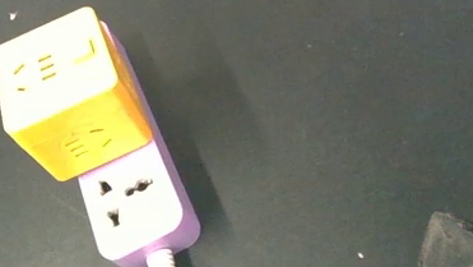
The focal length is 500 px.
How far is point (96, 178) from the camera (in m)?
0.277
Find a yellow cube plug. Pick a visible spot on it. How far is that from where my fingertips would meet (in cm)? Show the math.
Where the fingertips would meet: pixel (193, 243), depth: about 9.6 cm
Yellow cube plug: pixel (65, 87), depth: about 23.8 cm
Ahead = object depth - fingertip depth = 23.8 - 9.6 = 14.2 cm
Right of the fingertips: about -5.7 cm
Down from the fingertips: about -2.5 cm
Total distance = sqrt(ahead^2 + right^2 + down^2) = sqrt(14.2^2 + (-5.7)^2 + (-2.5)^2) = 15.5 cm
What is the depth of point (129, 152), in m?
0.280
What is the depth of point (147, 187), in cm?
26.8
